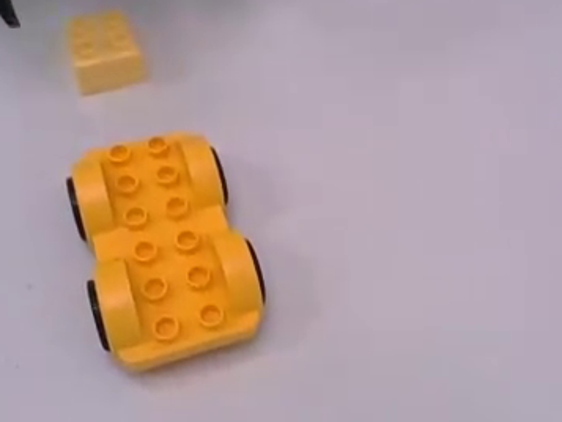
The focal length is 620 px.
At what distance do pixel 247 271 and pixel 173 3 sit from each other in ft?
0.62

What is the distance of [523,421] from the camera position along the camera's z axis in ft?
0.75

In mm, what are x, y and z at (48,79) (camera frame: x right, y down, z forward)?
(-116, -66, 303)

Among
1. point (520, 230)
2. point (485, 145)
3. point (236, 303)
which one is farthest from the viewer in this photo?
point (485, 145)

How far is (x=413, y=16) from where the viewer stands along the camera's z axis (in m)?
0.35

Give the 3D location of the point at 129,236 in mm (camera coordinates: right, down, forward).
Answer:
(-58, 10, 235)

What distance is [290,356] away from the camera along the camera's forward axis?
0.24 metres

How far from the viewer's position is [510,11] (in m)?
0.36

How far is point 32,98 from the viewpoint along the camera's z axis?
295mm

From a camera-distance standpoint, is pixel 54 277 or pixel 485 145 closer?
pixel 54 277

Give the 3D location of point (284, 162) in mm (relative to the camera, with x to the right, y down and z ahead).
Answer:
(1, -22, 286)

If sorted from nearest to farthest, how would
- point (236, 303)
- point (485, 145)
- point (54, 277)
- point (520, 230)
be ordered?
point (236, 303)
point (54, 277)
point (520, 230)
point (485, 145)

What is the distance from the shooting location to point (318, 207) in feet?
0.90

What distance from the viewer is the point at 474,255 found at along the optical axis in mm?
267

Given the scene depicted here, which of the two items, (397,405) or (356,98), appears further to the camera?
(356,98)

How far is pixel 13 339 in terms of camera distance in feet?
0.76

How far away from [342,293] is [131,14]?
195 mm

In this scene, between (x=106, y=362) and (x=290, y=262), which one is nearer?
(x=106, y=362)

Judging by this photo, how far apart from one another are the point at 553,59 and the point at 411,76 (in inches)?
3.38

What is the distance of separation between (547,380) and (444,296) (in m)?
0.05

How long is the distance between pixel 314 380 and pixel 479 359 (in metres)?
0.07

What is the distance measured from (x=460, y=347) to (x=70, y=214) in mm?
169

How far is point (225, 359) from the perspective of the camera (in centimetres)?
23.3
